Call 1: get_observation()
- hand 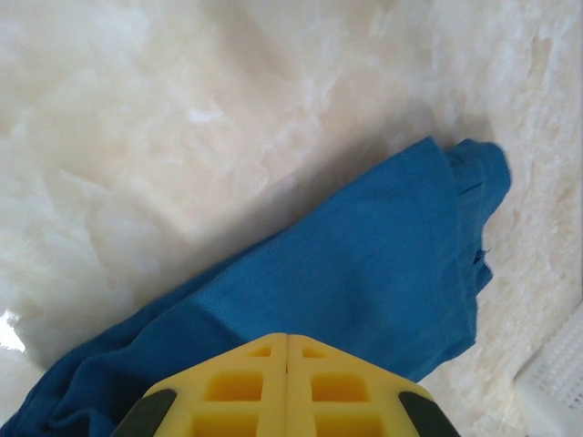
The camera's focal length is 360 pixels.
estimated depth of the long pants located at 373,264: 23.6 centimeters.
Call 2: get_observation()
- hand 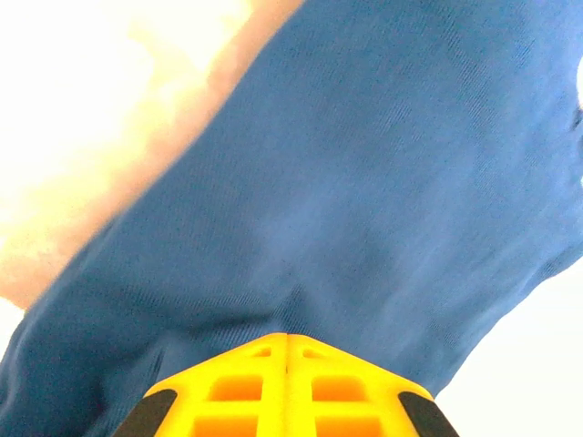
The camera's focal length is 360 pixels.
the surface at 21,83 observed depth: 10.6 centimeters.
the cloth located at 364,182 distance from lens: 16.9 centimeters.
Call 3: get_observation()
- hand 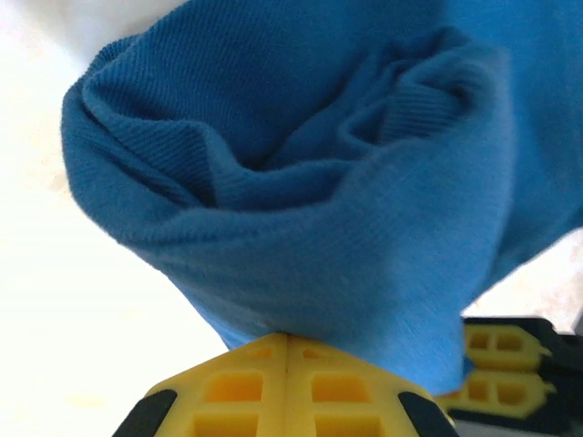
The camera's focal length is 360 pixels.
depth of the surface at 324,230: 6.7 centimeters.
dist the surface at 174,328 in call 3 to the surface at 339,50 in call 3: 14.1 centimeters.
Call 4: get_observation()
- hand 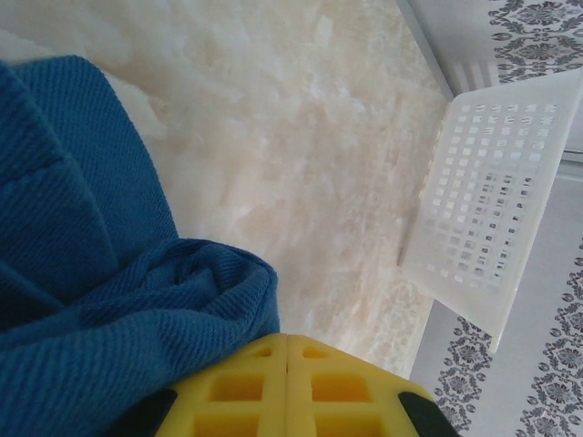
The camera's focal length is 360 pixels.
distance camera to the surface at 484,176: 31.7 centimeters.
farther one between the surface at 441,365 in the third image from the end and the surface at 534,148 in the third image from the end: The surface at 441,365 in the third image from the end.
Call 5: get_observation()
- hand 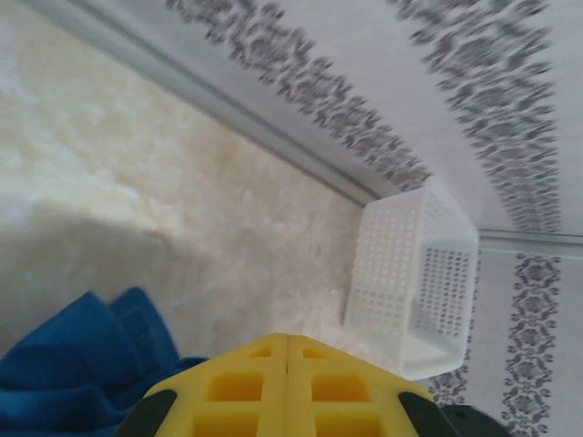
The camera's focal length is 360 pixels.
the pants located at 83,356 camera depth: 20.3 centimeters.
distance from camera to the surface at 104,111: 24.6 centimeters.
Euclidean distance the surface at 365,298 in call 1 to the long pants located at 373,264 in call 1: 2.5 centimeters.
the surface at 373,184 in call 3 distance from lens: 6.9 centimeters.
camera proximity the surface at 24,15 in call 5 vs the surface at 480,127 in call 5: The surface at 24,15 in call 5.
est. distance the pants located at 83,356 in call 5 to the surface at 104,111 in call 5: 15.9 centimeters.
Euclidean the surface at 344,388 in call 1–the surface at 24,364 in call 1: 17.8 centimeters.
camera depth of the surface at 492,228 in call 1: 35.0 centimeters.
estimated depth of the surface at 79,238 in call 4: 8.8 centimeters.
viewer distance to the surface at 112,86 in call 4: 10.2 centimeters.
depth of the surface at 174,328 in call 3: 17.3 centimeters.
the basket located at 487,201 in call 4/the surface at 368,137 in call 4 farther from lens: The basket located at 487,201 in call 4.
